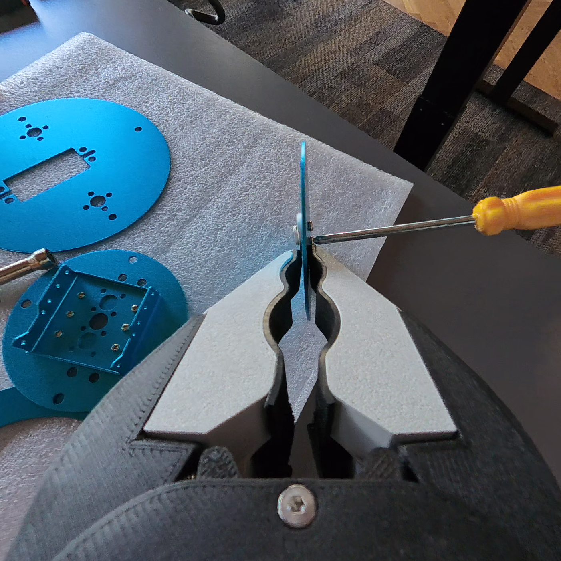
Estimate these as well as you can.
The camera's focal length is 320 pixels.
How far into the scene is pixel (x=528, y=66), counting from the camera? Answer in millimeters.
It's about 1197 mm away.
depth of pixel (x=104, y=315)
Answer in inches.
I'd estimate 6.6 in.
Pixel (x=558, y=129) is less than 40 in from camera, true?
Nope.
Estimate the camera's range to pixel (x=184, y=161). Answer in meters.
It's roughly 0.217 m from the lens.
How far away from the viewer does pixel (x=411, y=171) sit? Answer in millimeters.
The depth is 228 mm.
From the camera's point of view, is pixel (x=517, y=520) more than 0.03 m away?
Yep.
